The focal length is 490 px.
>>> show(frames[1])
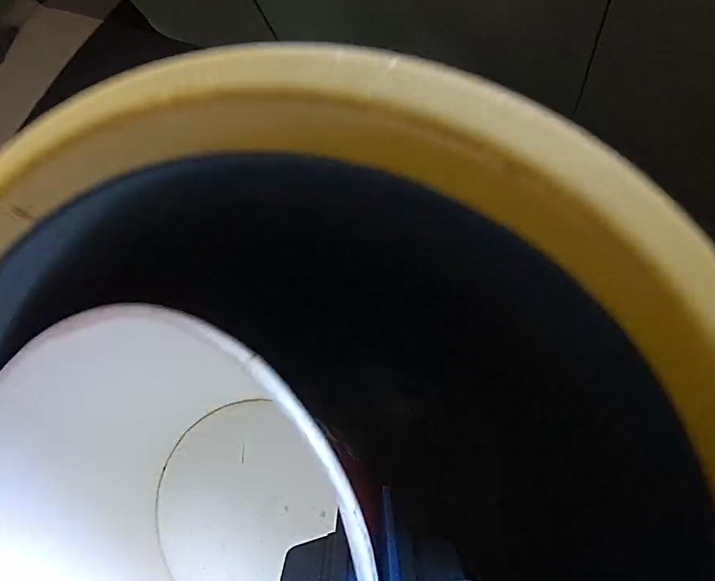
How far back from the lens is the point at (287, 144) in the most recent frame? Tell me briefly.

About 8.0cm.

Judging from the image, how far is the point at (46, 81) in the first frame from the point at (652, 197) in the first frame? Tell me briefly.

About 139.6cm apart.

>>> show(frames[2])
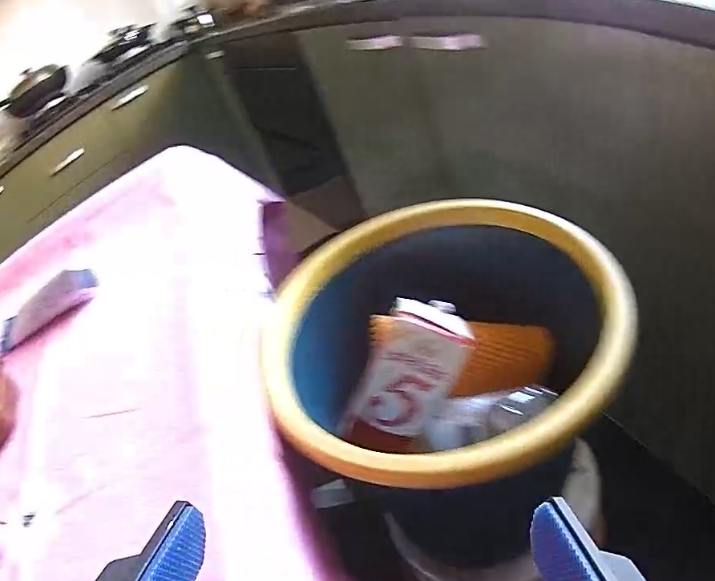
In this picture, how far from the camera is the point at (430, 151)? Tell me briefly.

About 83.3cm.

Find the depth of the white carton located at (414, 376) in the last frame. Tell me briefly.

Roughly 33.3cm.

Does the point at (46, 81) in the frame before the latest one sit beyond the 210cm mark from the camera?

no

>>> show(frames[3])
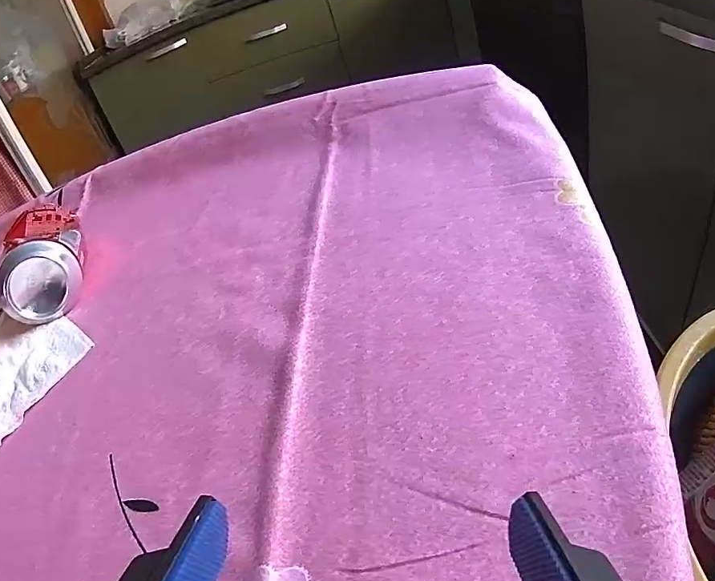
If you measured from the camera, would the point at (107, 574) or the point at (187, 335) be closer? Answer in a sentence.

The point at (107, 574) is the nearer one.

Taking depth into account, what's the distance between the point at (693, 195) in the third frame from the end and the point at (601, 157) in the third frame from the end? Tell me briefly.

About 38.0cm.

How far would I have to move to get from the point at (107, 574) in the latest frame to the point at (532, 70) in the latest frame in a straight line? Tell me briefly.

roughly 128.4cm

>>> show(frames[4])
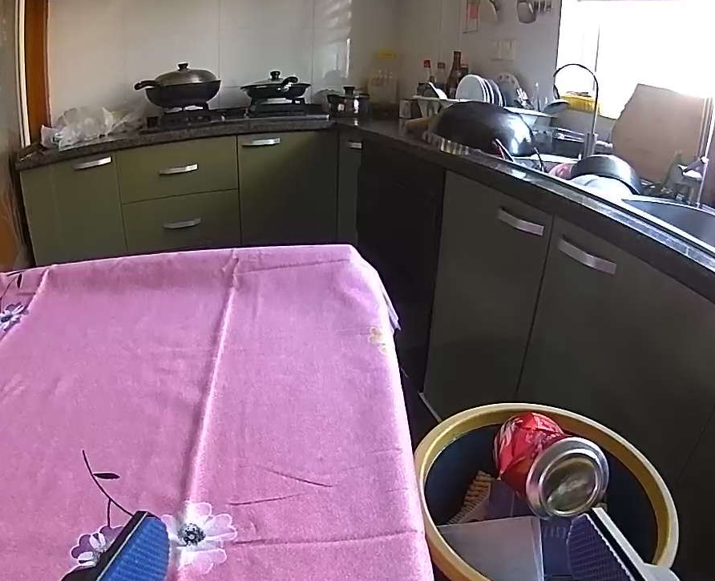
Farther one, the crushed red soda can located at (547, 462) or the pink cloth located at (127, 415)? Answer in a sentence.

The pink cloth is further.

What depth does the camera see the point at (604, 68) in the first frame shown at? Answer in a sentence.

It's roughly 30.3cm from the lens.

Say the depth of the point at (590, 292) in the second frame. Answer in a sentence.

The depth is 28.8cm.

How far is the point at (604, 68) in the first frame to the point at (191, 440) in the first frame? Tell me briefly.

About 35.2cm, straight-line.

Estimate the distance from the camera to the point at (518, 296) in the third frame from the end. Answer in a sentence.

It's 36.6cm away.

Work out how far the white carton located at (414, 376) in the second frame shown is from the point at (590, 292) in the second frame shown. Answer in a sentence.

I'd say 13.2cm.

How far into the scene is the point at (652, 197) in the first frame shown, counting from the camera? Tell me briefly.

Roughly 5.9cm from the viewpoint.

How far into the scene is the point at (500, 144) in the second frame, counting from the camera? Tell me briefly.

66.2cm.

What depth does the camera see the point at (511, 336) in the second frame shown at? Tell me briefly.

Approximately 36.5cm.

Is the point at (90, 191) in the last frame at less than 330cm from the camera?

yes

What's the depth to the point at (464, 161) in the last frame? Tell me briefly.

Estimated at 105.5cm.

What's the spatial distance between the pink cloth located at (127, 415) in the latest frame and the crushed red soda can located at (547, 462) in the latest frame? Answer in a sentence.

I'd say 31.3cm.

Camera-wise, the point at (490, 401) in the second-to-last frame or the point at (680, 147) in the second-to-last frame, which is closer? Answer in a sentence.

The point at (490, 401) in the second-to-last frame is closer to the camera.

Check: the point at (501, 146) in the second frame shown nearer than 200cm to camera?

yes

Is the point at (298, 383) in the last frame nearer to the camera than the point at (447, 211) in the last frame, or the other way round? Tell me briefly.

the point at (298, 383) in the last frame

